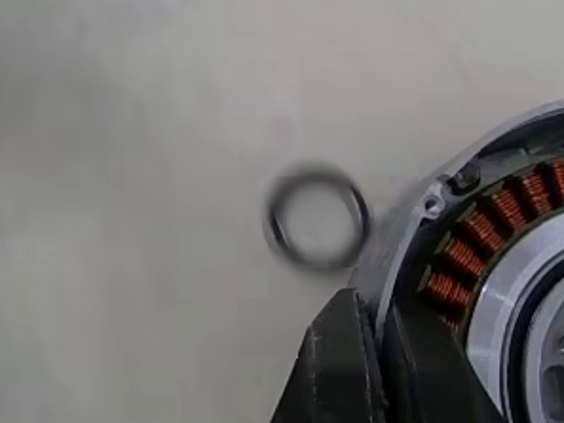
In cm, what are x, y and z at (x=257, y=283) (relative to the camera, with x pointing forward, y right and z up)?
(12.5, -0.4, -1.2)

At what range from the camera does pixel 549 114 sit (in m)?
0.111

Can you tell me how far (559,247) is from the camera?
4.13 inches

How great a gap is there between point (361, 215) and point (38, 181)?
56 millimetres

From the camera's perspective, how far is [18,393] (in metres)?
0.112

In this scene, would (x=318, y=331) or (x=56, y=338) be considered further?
(x=56, y=338)

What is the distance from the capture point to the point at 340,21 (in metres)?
0.146

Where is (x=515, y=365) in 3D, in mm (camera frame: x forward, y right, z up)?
(103, 32, -21)

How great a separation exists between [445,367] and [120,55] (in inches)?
3.30

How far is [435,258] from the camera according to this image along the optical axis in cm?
10.6

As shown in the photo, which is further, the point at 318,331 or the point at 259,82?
the point at 259,82

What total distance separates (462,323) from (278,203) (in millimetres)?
41

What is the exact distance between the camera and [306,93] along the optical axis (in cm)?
13.9

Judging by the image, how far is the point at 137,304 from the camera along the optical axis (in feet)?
0.389

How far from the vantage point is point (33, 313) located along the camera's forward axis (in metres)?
0.116

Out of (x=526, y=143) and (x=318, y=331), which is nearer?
(x=318, y=331)
